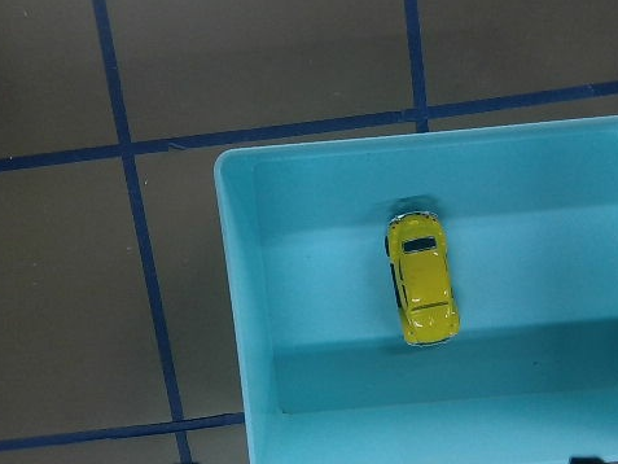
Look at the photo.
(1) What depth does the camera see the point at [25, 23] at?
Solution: 500 mm.
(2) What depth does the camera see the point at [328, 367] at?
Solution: 507 mm.
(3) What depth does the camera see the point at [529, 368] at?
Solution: 491 mm.
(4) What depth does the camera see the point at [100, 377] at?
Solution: 529 mm.
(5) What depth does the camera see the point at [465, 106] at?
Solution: 473 mm.
